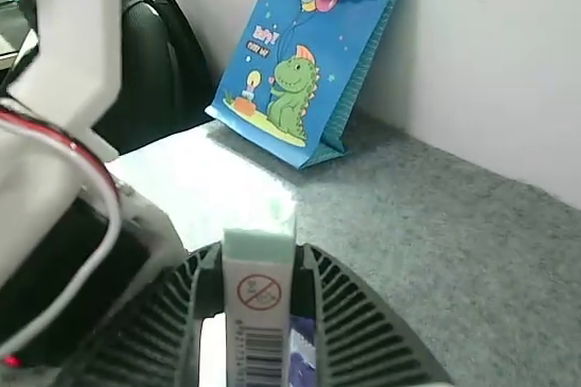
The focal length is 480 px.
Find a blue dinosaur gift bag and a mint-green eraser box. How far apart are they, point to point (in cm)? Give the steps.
Blue dinosaur gift bag: at (310, 48), depth: about 51.2 cm
Mint-green eraser box: at (258, 318), depth: about 12.6 cm
Gap across the image: about 16.8 cm
Depth gap = 51.2 - 12.6 = 38.6 cm
Total distance = sqrt(gap across the image^2 + depth gap^2) = sqrt(16.8^2 + 38.6^2) = 42.1 cm
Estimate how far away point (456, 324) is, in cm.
35.3
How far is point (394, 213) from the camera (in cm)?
46.3
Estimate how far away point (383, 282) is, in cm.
39.2
